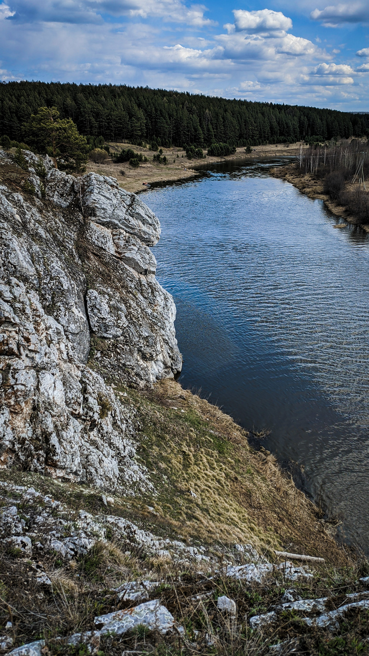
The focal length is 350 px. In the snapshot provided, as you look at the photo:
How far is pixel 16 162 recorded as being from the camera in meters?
20.0

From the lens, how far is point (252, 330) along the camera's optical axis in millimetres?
28781

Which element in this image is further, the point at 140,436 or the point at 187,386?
the point at 187,386

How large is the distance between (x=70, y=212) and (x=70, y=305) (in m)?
7.58

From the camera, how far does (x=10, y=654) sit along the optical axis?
188 inches

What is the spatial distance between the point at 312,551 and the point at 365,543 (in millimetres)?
2626

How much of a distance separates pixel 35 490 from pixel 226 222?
180ft

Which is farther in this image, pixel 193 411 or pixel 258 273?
pixel 258 273

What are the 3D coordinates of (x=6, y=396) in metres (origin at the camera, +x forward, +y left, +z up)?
(10.39, 5.21, -2.01)

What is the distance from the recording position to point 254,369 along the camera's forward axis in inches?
968

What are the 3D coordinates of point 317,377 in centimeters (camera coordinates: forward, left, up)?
(2359, -885, -331)

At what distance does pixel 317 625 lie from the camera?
19.0ft

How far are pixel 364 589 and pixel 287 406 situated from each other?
14925 millimetres

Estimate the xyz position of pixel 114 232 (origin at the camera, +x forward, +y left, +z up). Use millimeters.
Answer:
(23109, 4548, 6196)

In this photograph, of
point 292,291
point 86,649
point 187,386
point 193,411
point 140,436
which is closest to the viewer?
point 86,649

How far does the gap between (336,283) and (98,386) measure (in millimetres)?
29954

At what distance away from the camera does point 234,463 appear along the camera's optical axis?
55.2 ft

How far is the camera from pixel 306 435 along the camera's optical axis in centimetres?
1969

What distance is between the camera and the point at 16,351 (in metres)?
11.4

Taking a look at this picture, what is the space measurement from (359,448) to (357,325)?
1309 cm

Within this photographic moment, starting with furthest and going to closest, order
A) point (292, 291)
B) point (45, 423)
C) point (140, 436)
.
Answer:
point (292, 291) > point (140, 436) > point (45, 423)

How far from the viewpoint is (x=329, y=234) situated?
52.6 meters
